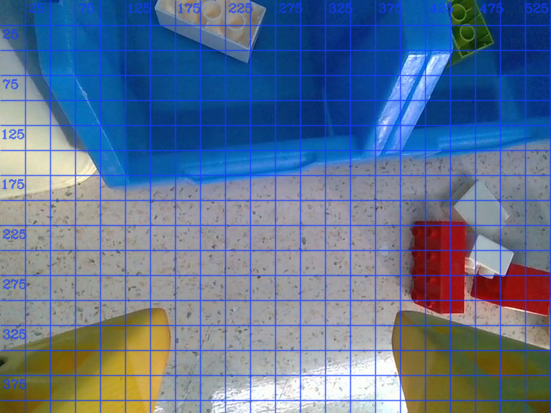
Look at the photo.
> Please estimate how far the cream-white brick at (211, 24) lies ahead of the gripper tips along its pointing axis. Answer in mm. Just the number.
174
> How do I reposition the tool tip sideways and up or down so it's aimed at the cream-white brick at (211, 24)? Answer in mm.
46 left, then 80 up
